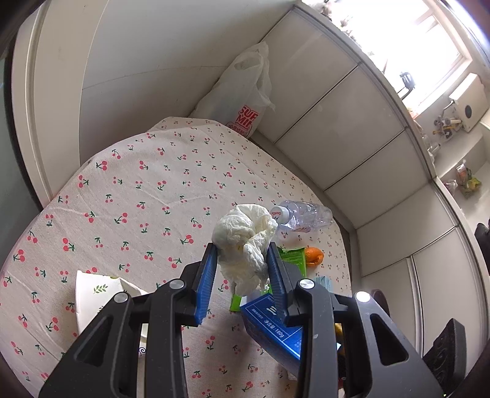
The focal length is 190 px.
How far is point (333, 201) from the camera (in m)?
1.05
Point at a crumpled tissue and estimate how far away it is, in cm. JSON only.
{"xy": [245, 242], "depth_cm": 10.9}
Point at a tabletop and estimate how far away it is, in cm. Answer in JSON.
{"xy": [122, 184], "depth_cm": 20.8}
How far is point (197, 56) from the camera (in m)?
0.41
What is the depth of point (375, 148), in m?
0.76
